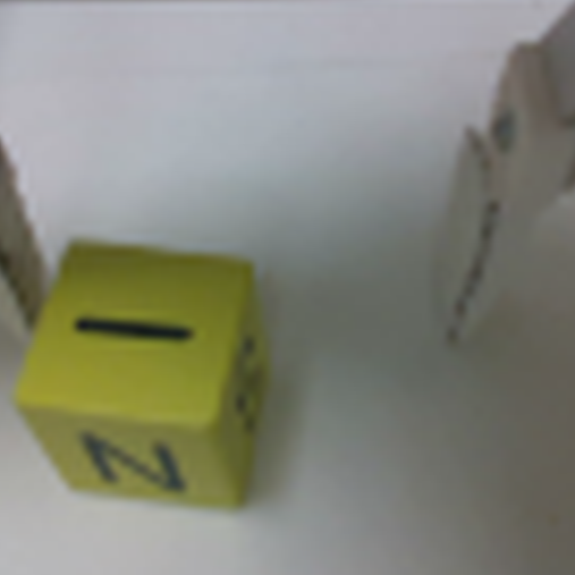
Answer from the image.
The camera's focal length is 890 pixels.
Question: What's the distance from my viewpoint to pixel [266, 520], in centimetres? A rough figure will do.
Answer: 16 cm

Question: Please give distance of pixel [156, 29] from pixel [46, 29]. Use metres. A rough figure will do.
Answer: 0.03 m

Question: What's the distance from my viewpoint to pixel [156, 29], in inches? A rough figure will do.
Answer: 9 in

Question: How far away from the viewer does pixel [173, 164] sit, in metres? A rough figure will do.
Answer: 0.21 m

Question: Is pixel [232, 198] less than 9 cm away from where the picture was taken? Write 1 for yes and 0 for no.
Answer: 0

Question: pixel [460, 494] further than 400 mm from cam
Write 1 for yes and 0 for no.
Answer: 0

